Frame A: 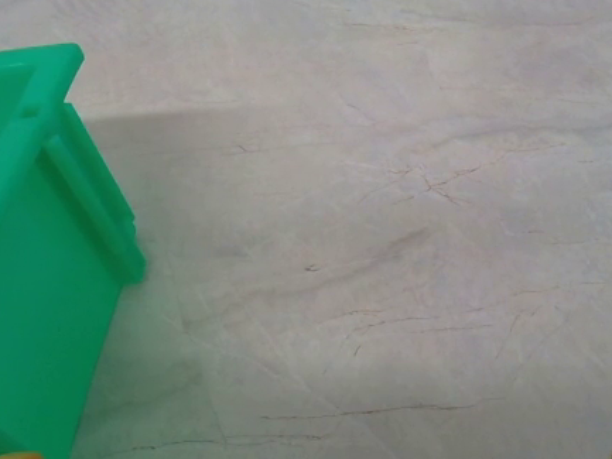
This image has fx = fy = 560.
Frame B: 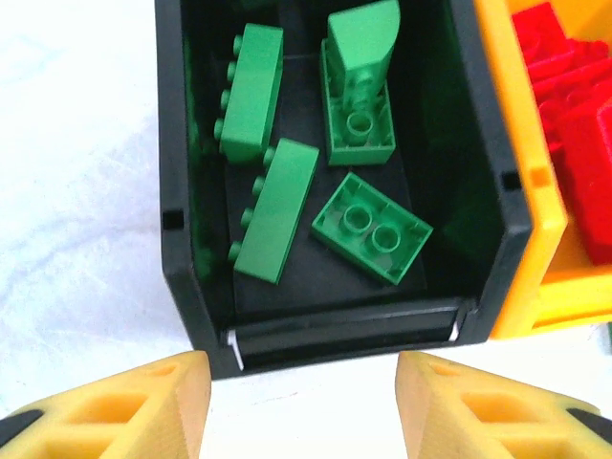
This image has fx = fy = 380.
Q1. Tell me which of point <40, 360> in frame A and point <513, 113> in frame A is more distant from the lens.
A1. point <513, 113> in frame A

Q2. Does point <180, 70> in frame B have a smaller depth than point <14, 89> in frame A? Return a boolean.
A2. True

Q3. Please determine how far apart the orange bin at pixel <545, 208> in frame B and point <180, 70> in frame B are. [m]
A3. 0.131

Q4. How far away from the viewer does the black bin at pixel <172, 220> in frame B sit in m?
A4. 0.118

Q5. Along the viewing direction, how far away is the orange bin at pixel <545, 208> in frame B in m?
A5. 0.122

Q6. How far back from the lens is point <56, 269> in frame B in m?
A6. 0.189

